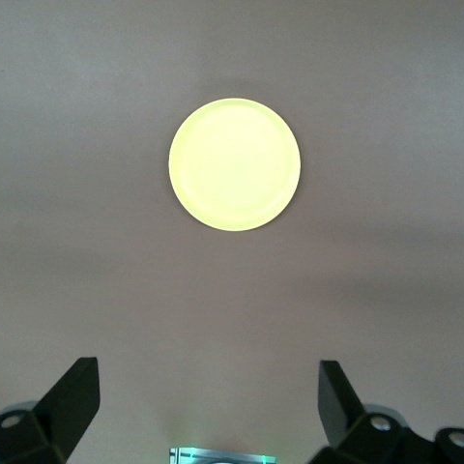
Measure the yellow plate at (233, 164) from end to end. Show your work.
True span ≈ 18.7 cm
Edge pixels: (168, 164), (300, 164)
Apparent span = 300 - 168 = 132 px
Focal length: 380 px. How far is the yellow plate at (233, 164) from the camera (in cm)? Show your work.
Distance from the camera = focal length × true span / apparent span = 380 × 18.7 / 132 = 53.8 cm
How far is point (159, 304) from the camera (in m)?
0.61
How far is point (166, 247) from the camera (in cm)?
58.2
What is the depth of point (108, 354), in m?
0.64
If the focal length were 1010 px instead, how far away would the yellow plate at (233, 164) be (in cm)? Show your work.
Distance from the camera = focal length × true span / apparent span = 1010 × 18.7 / 132 = 143.1 cm
